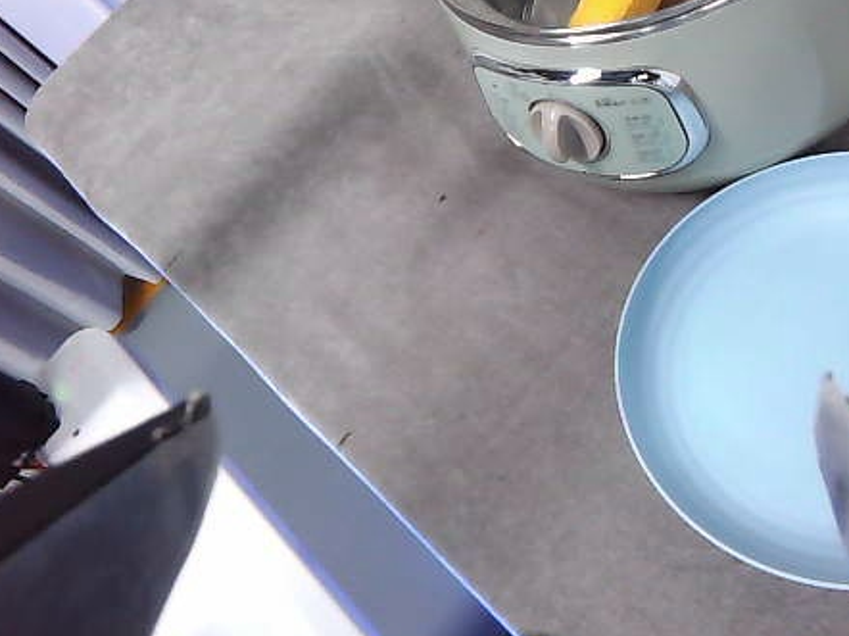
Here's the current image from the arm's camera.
Tapping the knob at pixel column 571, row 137 on its left edge sends it which way, away from the centre or toward the centre of the image?
away from the centre

To get the knob out of the picture by the longest sideways route, do I slide it left or right?
left

